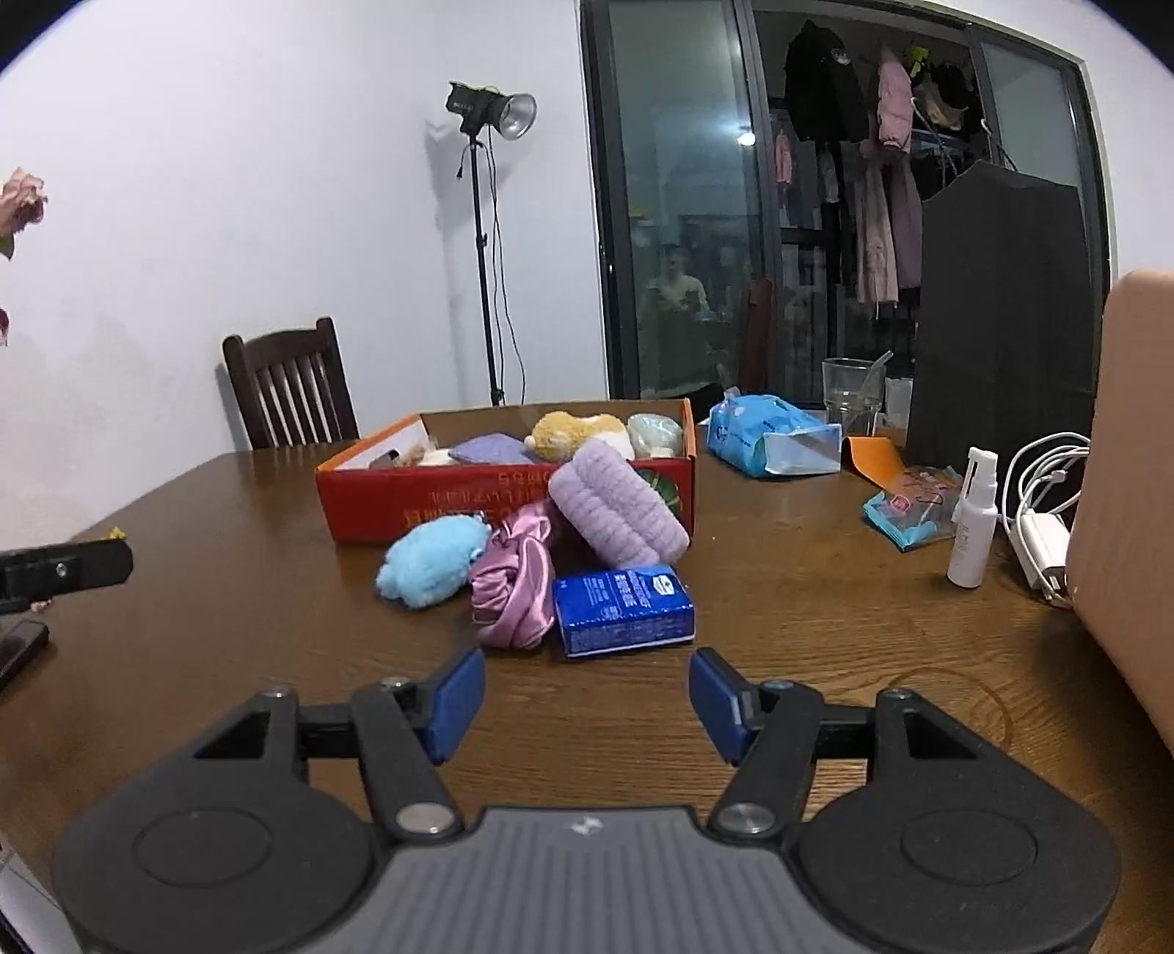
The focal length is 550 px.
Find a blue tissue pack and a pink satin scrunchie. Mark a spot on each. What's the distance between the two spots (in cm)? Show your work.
Blue tissue pack: at (624, 610), depth ≈ 29.4 cm
Pink satin scrunchie: at (514, 588), depth ≈ 30.7 cm
Offset in the image plane ≈ 6.2 cm
Depth offset = 30.7 − 29.4 = 1.3 cm
Distance = √(offset in the image plane² + depth offset²) = √(6.2² + 1.3²) = 6.3 cm
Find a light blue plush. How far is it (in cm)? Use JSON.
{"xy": [434, 558], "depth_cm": 35.4}
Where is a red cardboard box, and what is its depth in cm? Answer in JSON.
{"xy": [382, 500], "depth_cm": 43.6}
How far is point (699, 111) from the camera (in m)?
1.602
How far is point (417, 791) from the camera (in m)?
0.062
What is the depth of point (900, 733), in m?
0.071
